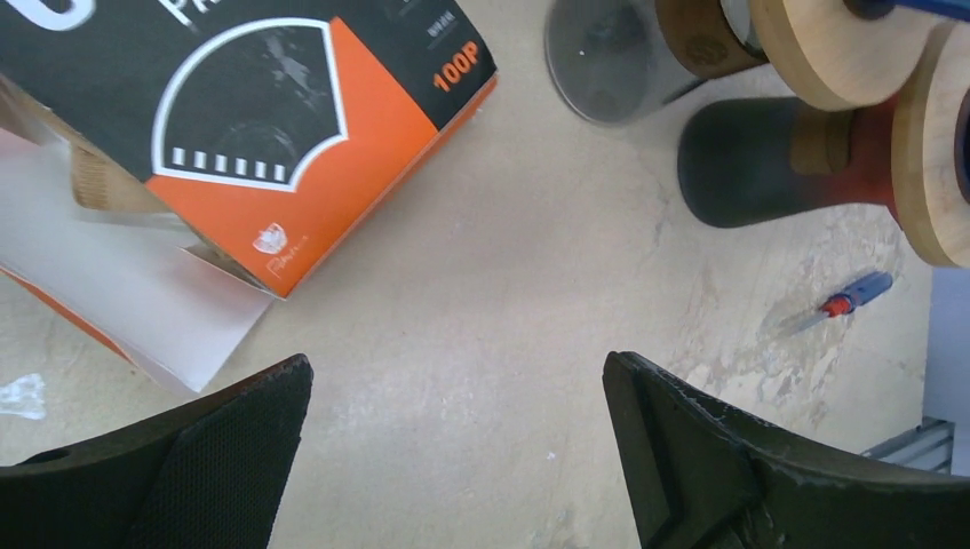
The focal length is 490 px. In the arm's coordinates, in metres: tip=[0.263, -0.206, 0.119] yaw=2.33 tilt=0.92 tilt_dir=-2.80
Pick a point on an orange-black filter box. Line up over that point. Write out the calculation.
Orange-black filter box: pixel (268, 108)
Where the gripper would land: (371, 322)
Error right in the picture ≈ -0.052 m
Error up in the picture ≈ 0.079 m
Picture right, in the arm's axes = (cos(yaw), sin(yaw)) = (cos(2.33), sin(2.33)) = (-0.688, 0.725)
Picture up, in the arm's axes = (-sin(yaw), cos(yaw)) = (-0.725, -0.688)
Move = error right * picture right + error up * picture up = -0.052 * (-0.688, 0.725) + 0.079 * (-0.725, -0.688) = (-0.021, -0.092) m
Target = tip + move = (0.263, -0.206) + (-0.021, -0.092) = (0.242, -0.298) m
Length of the move = sqrt((-0.021)^2 + (-0.092)^2) = 0.094 m
Already lined up (within 0.02 m)? 0.094 >= 0.02, so no
